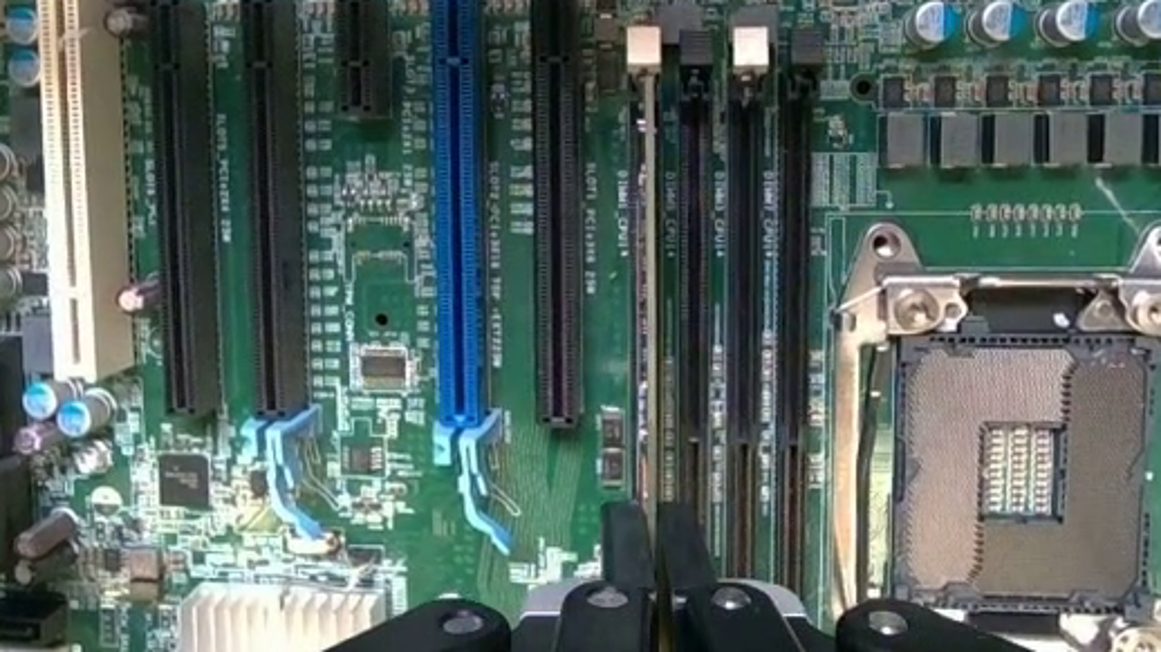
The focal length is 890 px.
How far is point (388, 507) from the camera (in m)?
0.196
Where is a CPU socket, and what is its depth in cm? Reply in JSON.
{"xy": [1023, 469], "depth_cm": 18.2}
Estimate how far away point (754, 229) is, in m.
0.183
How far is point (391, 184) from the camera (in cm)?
19.1
